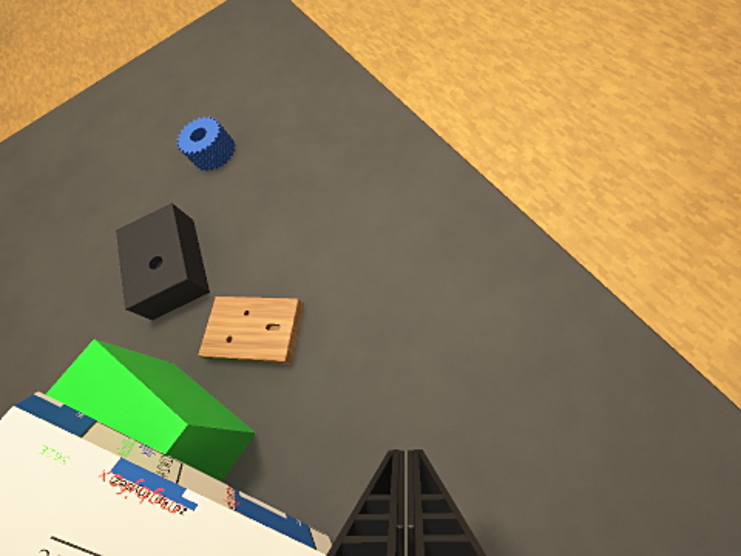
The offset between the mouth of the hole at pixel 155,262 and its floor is 7 mm.
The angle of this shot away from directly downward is 29°.
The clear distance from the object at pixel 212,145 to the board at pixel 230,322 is 123 mm.
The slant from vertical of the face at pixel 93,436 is 1°.
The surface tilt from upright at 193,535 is 49°.
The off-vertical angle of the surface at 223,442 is 0°.
